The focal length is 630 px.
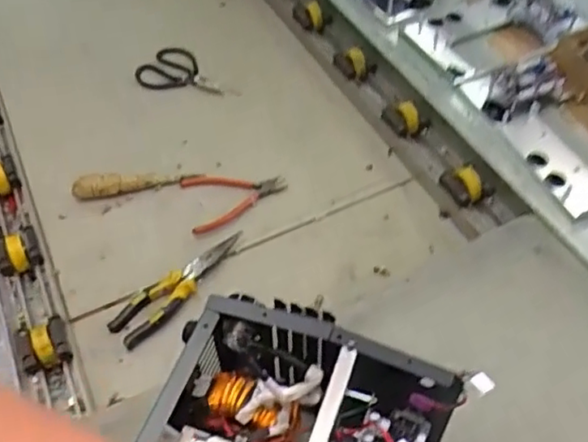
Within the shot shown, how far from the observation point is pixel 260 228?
848 mm

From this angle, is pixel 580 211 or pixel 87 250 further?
pixel 87 250

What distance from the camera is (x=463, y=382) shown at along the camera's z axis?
484 mm

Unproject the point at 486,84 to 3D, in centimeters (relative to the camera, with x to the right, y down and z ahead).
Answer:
(27.9, -19.9, 90.8)

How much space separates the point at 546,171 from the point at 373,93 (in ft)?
1.039

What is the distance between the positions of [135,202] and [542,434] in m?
0.596

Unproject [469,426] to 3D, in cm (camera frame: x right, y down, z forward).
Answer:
(17.4, 20.3, 61.8)

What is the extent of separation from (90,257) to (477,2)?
29.45 inches

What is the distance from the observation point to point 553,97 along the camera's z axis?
87.0 cm

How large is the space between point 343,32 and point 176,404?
0.833 metres

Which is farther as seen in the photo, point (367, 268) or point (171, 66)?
point (171, 66)

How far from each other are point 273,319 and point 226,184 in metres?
0.415

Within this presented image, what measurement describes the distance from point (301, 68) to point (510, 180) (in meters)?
0.421

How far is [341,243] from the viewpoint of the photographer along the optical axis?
84.3 cm

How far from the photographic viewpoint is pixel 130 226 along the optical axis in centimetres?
86.8

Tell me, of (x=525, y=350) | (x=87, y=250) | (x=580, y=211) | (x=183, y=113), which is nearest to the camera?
(x=525, y=350)

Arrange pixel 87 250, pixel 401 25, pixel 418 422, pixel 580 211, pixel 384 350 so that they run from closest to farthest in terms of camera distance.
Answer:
pixel 384 350 < pixel 418 422 < pixel 580 211 < pixel 87 250 < pixel 401 25

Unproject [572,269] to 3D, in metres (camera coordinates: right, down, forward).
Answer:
(0.314, 0.054, 0.702)

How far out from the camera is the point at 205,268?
800mm

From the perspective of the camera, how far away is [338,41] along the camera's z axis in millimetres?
1123

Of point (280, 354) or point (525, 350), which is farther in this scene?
point (525, 350)

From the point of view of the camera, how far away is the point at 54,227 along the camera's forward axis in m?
0.873

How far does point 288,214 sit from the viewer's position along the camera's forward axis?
86.5 centimetres
